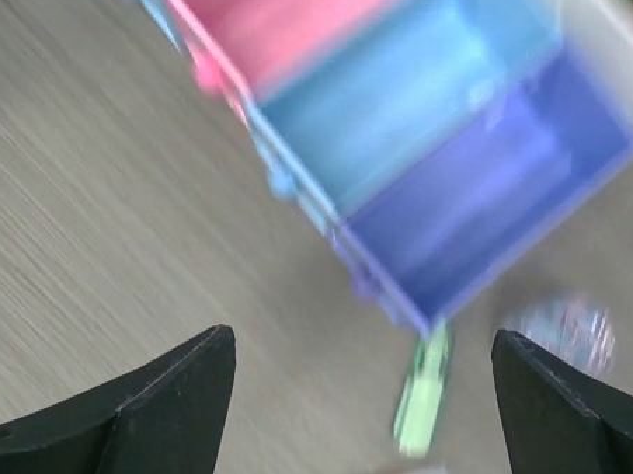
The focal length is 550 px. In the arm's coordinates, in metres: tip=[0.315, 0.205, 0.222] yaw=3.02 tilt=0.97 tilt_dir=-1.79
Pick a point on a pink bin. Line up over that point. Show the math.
Pink bin: at (261, 3)
Spot straight below the gripper: (322, 329)
Error right in the picture ≈ -0.041 m
Error up in the picture ≈ 0.207 m
Picture right, in the arm's axes = (cos(yaw), sin(yaw)) = (cos(3.02), sin(3.02)) = (-0.993, 0.121)
Picture up, in the arm's axes = (-sin(yaw), cos(yaw)) = (-0.121, -0.993)
Move = error right × picture right + error up × picture up = -0.041 × (-0.993, 0.121) + 0.207 × (-0.121, -0.993) = (0.016, -0.211) m
Target = tip + move = (0.315, 0.205) + (0.016, -0.211) = (0.331, -0.006) m
Length of the move = √(0.016² + (-0.211)²) = 0.212 m
Lined up already (within 0.02 m)? 0.212 ≥ 0.02, so no
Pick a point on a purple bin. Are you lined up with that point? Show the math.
Purple bin: at (463, 213)
Spot straight below the gripper: (322, 329)
Error right in the picture ≈ 0.091 m
Error up in the picture ≈ 0.076 m
Picture right, in the arm's axes = (cos(yaw), sin(yaw)) = (cos(3.02), sin(3.02)) = (-0.993, 0.121)
Picture up, in the arm's axes = (-sin(yaw), cos(yaw)) = (-0.121, -0.993)
Move = error right × picture right + error up × picture up = 0.091 × (-0.993, 0.121) + 0.076 × (-0.121, -0.993) = (-0.100, -0.064) m
Target = tip + move = (0.315, 0.205) + (-0.100, -0.064) = (0.215, 0.141) m
Length of the move = √((-0.100)² + (-0.064)²) = 0.119 m
Lined up (within 0.02 m)? 0.119 ≥ 0.02, so no
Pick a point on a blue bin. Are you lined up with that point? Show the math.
Blue bin: at (376, 104)
Spot straight below the gripper: (322, 329)
Error right in the picture ≈ 0.033 m
Error up in the picture ≈ 0.145 m
Picture right, in the arm's axes = (cos(yaw), sin(yaw)) = (cos(3.02), sin(3.02)) = (-0.993, 0.121)
Picture up, in the arm's axes = (-sin(yaw), cos(yaw)) = (-0.121, -0.993)
Move = error right × picture right + error up × picture up = 0.033 × (-0.993, 0.121) + 0.145 × (-0.121, -0.993) = (-0.050, -0.140) m
Target = tip + move = (0.315, 0.205) + (-0.050, -0.140) = (0.265, 0.065) m
Length of the move = √((-0.050)² + (-0.140)²) = 0.149 m
Lined up (within 0.02 m)? 0.149 ≥ 0.02, so no
